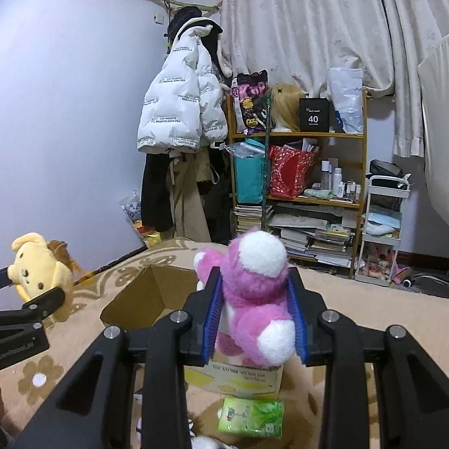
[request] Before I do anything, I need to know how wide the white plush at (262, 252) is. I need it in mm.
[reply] 21mm
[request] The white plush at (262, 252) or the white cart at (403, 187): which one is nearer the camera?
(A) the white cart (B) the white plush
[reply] B
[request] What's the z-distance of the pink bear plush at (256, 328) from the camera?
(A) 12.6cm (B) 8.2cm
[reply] B
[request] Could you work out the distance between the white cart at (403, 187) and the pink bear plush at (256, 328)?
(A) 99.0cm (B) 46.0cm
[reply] A
